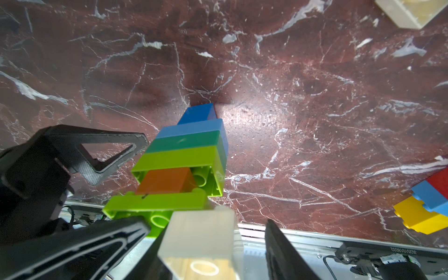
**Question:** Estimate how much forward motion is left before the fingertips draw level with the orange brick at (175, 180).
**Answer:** Close to 0.017 meters.

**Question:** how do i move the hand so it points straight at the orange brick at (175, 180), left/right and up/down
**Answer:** Correction is 0.030 meters left and 0.019 meters up.

